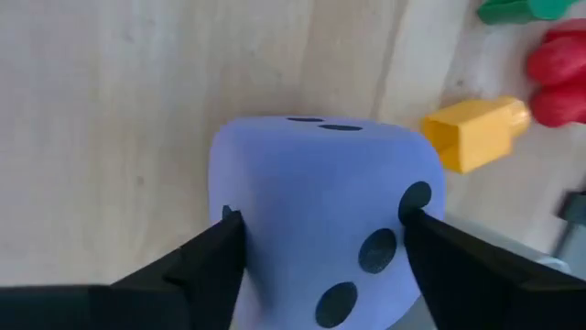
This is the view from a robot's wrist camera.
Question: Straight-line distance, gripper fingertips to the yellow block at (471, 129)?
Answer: Looks like 9.8 cm.

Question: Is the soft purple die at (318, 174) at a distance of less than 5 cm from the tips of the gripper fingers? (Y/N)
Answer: Y.

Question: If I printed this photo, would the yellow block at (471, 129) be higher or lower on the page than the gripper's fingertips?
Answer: In the photo, the yellow block at (471, 129) appears higher than the gripper's fingertips.

